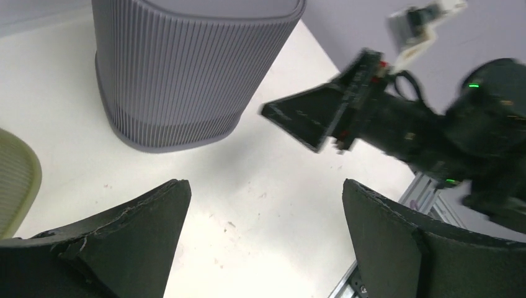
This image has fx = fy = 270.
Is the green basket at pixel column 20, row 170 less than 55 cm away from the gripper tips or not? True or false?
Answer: true
